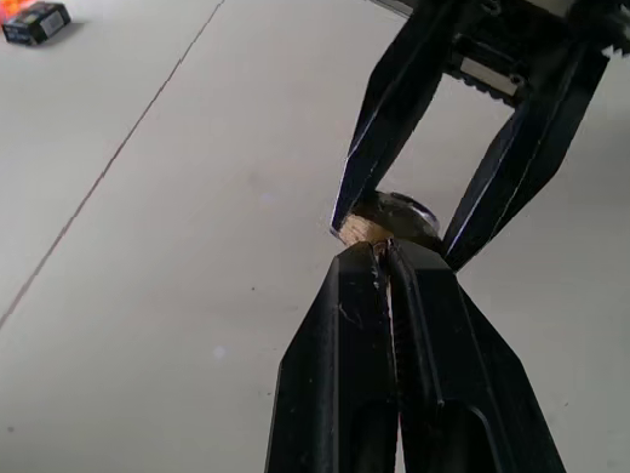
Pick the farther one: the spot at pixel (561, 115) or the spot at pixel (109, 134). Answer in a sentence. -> The spot at pixel (109, 134) is further.
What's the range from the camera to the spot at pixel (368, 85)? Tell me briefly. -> About 124 mm from the camera.
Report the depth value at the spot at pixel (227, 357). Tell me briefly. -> About 199 mm from the camera.
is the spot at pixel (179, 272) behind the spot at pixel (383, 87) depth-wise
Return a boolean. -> True
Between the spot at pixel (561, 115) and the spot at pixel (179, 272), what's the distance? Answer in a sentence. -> It comes to 176 mm.
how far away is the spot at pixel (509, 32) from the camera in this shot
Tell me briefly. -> Roughly 128 mm from the viewpoint.
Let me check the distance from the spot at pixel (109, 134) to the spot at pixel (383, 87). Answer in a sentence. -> It comes to 234 mm.
